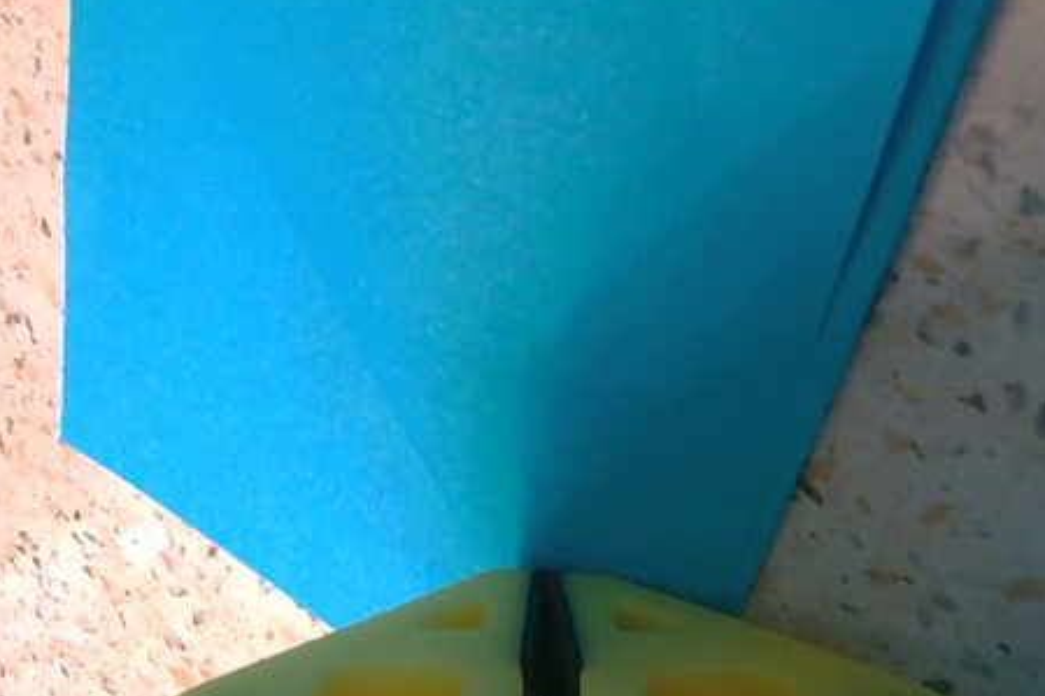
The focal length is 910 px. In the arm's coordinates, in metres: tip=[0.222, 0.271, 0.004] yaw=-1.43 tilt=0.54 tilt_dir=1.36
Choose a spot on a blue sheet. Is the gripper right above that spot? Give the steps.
Blue sheet: at (517, 59)
Going straight down, the gripper lands at: (553, 613)
Error right in the image ~ -0.001 m
Error up in the image ~ 0.055 m
Image right, in the arm's axes = (cos(yaw), sin(yaw)) = (cos(-1.43), sin(-1.43)) = (0.140, -0.990)
Image up, in the arm's axes = (-sin(yaw), cos(yaw)) = (0.990, 0.140)
Move = error right * image right + error up * image up = -0.001 * (0.140, -0.990) + 0.055 * (0.990, 0.140) = (0.054, 0.009) m
Target = tip + move = (0.222, 0.271) + (0.054, 0.009) = (0.276, 0.280) m
Distance to move = sqrt(0.054**2 + 0.009**2) = 0.055 m
Lined up (within 0.02 m)? 0.055 >= 0.02, so no
